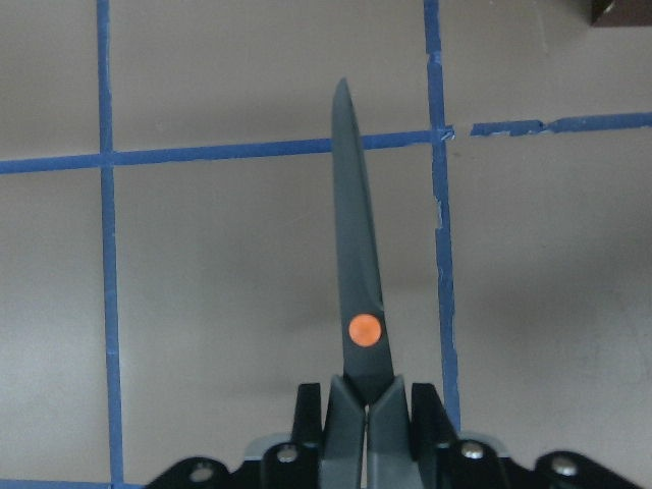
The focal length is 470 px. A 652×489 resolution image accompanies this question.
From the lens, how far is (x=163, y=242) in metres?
0.339

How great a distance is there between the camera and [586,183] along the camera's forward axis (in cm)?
30.7

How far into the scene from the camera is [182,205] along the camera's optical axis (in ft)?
1.110

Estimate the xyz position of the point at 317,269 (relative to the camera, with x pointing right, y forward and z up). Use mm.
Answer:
(-9, 326, -18)

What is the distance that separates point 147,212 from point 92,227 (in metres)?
0.044

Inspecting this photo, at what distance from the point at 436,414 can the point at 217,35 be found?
12.05 inches

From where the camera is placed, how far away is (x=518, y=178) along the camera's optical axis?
31.2 cm

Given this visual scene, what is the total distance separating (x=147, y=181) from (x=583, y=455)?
0.316m

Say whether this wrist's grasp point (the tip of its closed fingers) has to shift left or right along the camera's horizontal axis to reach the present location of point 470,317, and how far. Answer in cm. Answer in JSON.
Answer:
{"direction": "right", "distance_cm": 8.1}

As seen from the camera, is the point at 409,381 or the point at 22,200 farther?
the point at 22,200

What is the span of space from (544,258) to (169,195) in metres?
0.262

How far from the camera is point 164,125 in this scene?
34.1 centimetres

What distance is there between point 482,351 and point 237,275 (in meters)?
0.174

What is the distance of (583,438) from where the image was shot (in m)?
0.303

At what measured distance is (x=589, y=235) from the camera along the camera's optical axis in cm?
30.6

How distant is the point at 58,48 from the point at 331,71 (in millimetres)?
208

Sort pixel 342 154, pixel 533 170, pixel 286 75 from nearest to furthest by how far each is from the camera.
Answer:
1. pixel 342 154
2. pixel 533 170
3. pixel 286 75

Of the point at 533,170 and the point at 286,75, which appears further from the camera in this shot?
the point at 286,75

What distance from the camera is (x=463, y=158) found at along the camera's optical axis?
1.039 feet

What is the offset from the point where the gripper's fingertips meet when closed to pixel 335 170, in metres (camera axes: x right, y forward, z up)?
(-0.010, 0.003, 0.084)

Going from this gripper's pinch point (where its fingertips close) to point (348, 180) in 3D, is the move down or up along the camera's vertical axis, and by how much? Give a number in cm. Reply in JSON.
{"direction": "up", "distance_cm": 8.0}

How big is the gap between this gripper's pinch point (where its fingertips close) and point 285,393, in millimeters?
177

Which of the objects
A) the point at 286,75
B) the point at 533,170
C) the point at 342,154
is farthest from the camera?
the point at 286,75

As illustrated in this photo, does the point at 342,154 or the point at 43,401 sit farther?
the point at 43,401

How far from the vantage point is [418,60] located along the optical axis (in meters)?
0.322

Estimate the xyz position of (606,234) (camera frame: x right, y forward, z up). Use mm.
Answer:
(179, 305, 6)

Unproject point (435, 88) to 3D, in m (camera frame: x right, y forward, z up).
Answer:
(0.071, 0.320, 0.106)
